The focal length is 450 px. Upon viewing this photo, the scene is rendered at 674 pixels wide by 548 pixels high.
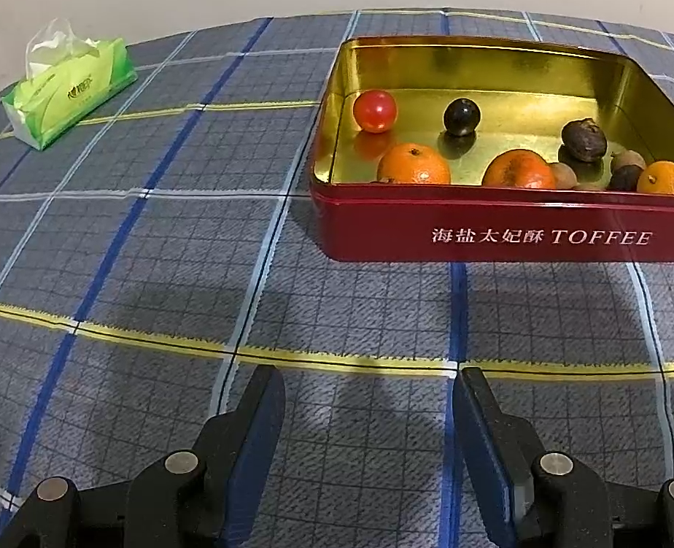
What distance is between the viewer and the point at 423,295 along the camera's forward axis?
221mm

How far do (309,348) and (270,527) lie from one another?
0.085 meters

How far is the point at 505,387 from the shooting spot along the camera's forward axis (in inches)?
7.27

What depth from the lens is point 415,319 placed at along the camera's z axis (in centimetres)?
21.3

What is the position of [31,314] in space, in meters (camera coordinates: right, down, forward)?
(-0.199, 0.027, 0.242)

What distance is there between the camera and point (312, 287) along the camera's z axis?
0.232 m

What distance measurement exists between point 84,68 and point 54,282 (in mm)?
248

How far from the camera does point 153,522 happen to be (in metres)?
0.061

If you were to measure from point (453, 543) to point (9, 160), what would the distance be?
507 mm

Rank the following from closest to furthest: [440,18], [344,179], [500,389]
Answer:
[500,389] < [344,179] < [440,18]

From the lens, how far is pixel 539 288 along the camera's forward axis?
21.5 centimetres

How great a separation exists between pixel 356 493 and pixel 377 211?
0.126 meters

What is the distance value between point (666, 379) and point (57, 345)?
328 millimetres

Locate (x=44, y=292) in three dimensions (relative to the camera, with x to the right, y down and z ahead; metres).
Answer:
(-0.193, 0.014, 0.251)

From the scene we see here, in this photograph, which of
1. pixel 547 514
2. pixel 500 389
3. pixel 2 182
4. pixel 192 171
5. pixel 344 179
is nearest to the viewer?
pixel 547 514

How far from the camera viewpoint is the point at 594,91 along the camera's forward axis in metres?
0.310

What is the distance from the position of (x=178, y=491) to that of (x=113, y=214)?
0.879 feet

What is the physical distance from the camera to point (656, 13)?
0.500 metres

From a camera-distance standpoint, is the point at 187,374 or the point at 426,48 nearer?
the point at 187,374

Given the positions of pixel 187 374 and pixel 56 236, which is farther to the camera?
pixel 56 236

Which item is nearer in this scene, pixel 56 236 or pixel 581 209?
pixel 581 209

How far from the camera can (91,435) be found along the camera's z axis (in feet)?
0.623

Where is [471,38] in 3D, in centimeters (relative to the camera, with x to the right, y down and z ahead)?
(10.0, -17.9, 29.6)
